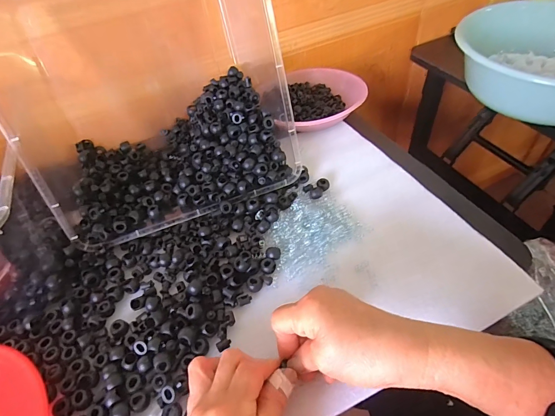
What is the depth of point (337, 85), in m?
0.56
